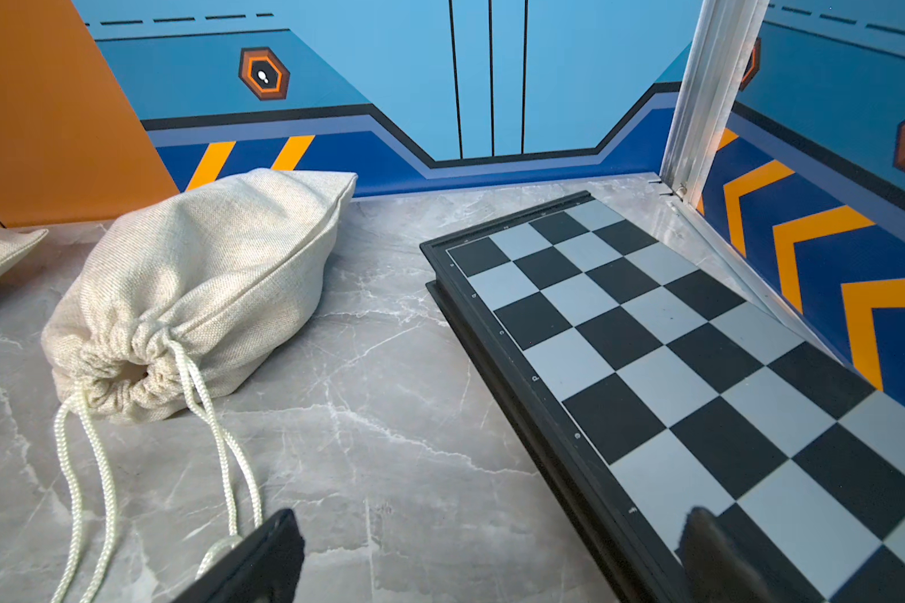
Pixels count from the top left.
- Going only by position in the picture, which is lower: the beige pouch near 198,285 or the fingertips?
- the fingertips
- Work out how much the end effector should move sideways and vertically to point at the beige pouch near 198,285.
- 16.2 centimeters to the left, 0.5 centimeters up
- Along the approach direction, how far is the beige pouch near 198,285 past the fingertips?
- 13.1 centimeters
